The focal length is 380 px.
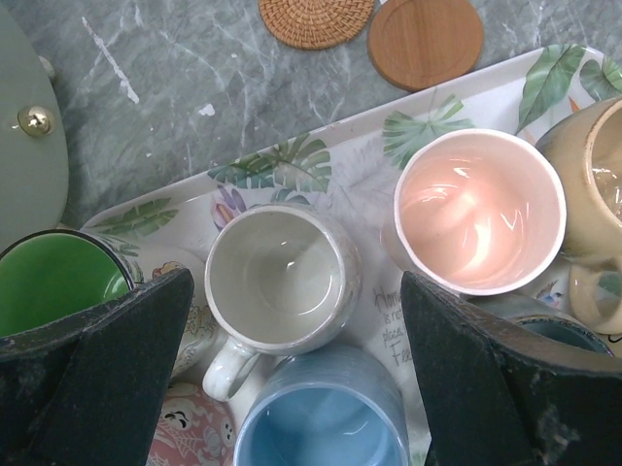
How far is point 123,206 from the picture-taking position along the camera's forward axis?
30.7 centimetres

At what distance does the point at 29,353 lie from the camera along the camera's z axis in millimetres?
70

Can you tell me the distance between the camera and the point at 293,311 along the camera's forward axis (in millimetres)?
281

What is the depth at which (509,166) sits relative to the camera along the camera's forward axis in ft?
0.707

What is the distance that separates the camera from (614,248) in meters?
0.200

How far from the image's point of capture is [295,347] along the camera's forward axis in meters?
0.200

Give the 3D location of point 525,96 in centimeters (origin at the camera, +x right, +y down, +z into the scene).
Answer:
(16.6, -10.8, 29.1)

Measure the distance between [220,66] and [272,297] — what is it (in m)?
0.204

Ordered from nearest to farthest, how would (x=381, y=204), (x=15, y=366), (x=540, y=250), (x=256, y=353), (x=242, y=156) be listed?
(x=15, y=366) < (x=540, y=250) < (x=256, y=353) < (x=381, y=204) < (x=242, y=156)

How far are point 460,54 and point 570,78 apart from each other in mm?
84

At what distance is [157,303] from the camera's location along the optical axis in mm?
119

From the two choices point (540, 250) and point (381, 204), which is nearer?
point (540, 250)

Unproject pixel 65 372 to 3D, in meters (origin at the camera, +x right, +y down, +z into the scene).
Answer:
(-0.049, 0.027, 0.075)

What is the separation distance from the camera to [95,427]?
0.280 ft

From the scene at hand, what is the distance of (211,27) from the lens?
1.092 feet

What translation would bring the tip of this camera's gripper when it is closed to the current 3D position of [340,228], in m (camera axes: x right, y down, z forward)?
(0.017, -0.023, 0.085)

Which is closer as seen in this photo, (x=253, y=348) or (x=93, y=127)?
(x=253, y=348)

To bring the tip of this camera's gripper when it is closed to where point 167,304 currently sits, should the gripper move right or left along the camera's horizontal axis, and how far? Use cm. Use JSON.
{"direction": "left", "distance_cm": 4.9}

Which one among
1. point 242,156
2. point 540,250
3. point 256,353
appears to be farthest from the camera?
point 242,156

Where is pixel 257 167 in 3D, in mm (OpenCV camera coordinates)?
(-42, -54, 302)

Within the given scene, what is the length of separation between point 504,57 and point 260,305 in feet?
0.892

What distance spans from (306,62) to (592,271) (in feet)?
0.851

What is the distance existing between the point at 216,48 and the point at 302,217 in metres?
0.211

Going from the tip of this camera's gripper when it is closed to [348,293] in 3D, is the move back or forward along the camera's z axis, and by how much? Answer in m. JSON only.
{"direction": "forward", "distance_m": 0.057}

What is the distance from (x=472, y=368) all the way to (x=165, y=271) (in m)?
0.194

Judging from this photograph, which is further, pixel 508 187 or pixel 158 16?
pixel 158 16

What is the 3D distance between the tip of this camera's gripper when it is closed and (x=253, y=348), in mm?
76
